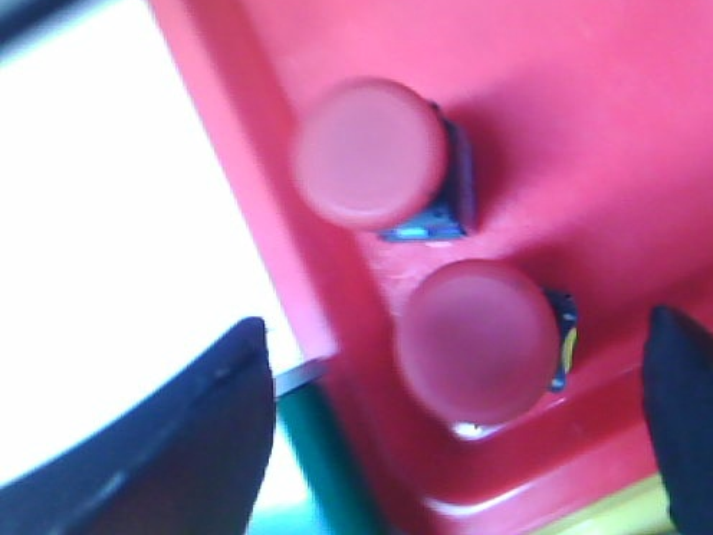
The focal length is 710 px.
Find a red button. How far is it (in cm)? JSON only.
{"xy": [477, 337], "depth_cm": 16.2}
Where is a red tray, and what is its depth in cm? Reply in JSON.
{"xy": [666, 38], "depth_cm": 23.8}
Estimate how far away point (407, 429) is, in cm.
21.8
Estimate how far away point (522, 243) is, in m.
0.239
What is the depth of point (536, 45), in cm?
24.7
